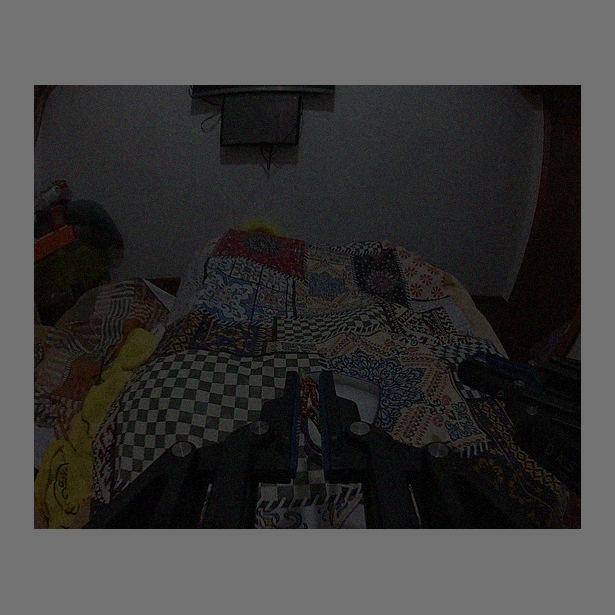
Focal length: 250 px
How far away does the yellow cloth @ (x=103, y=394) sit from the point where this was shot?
28.3 centimeters.
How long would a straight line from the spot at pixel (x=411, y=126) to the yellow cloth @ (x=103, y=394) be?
169.9 centimeters.
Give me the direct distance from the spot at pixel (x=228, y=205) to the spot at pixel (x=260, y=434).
139.9 centimeters.
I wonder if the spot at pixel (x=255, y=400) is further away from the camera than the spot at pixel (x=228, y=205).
No.
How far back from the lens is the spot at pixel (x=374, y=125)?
109.0 centimeters.
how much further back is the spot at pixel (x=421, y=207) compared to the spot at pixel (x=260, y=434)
129.9 centimeters.
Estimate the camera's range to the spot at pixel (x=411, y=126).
109.2 centimeters.
